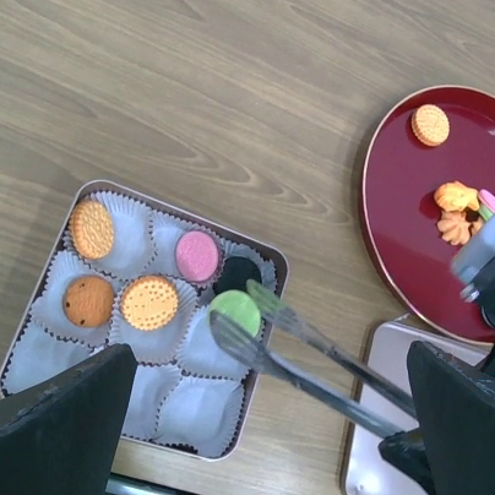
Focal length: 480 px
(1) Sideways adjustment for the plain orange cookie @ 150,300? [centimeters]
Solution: left by 10
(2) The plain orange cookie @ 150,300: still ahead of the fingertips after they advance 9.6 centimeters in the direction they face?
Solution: yes
